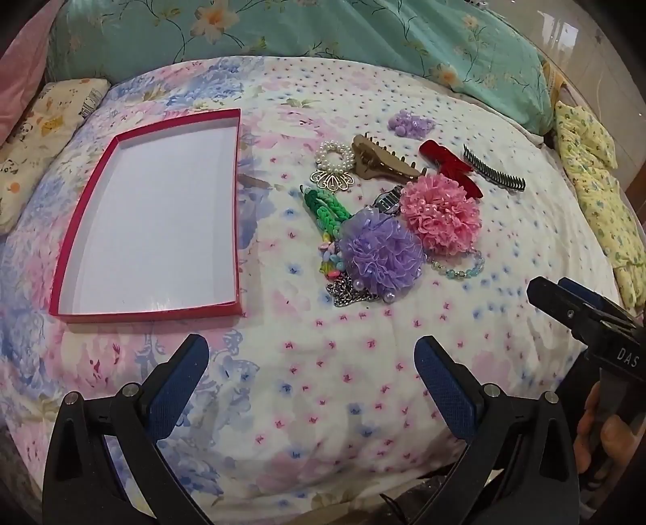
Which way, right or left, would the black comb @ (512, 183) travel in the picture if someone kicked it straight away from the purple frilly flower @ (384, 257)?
right
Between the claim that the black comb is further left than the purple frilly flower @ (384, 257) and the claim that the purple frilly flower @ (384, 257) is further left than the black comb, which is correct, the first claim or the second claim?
the second claim
